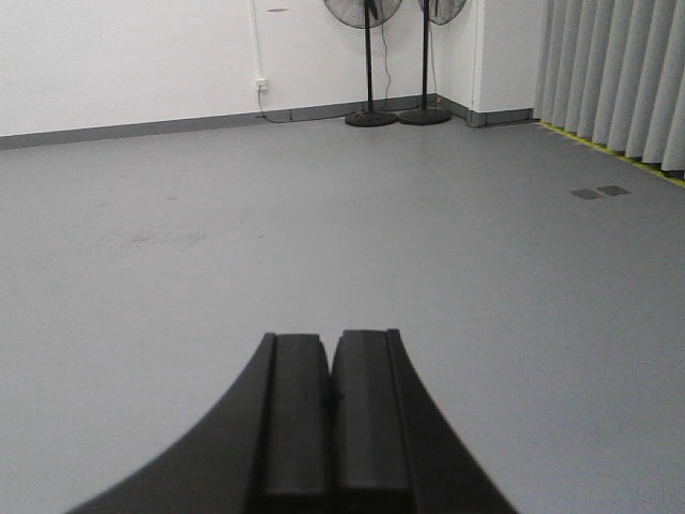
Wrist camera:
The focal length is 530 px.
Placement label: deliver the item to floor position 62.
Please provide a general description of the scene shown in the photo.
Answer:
The photo shows a largely empty indoor space with a smooth grey floor and white walls. Equipment on dark poles stands near the far wall, and pale vertical folds hang or stand along the right side above a yellow floor line. Two dark gripper fingers extend into view from the bottom edge.
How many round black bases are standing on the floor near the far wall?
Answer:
Two
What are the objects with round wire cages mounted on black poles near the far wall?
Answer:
They are pedestal fans.
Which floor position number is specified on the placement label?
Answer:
Position 62
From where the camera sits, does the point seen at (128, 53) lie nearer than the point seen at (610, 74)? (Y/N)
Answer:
N
